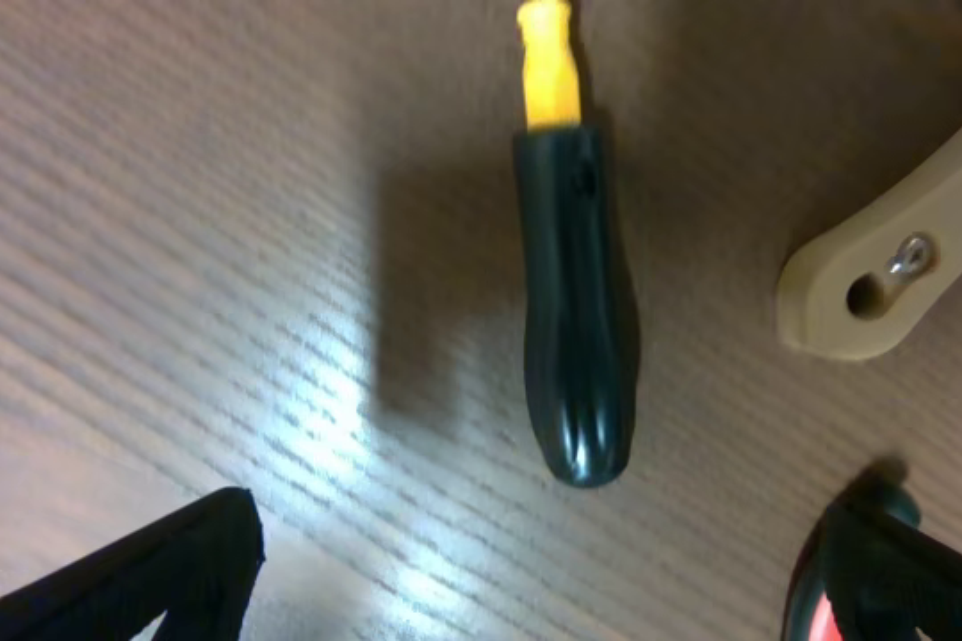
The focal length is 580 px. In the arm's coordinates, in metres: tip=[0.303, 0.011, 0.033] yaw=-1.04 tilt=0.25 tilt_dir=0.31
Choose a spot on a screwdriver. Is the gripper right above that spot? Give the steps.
Screwdriver: pixel (579, 358)
Where the gripper would land: (533, 450)
Offset right in the picture ~ 0.009 m
Offset up in the picture ~ 0.020 m
Picture right, in the arm's axes = (cos(yaw), sin(yaw)) = (cos(-1.04), sin(-1.04)) = (0.506, -0.862)
Picture up, in the arm's axes = (-sin(yaw), cos(yaw)) = (0.862, 0.506)
Move = offset right * picture right + offset up * picture up = 0.009 * (0.506, -0.862) + 0.020 * (0.862, 0.506) = (0.022, 0.002) m
Goal = tip + move = (0.303, 0.011) + (0.022, 0.002) = (0.325, 0.013) m
Distance to move = sqrt(0.022**2 + 0.002**2) = 0.022 m
Lined up (within 0.02 m)? 0.022 >= 0.02, so no
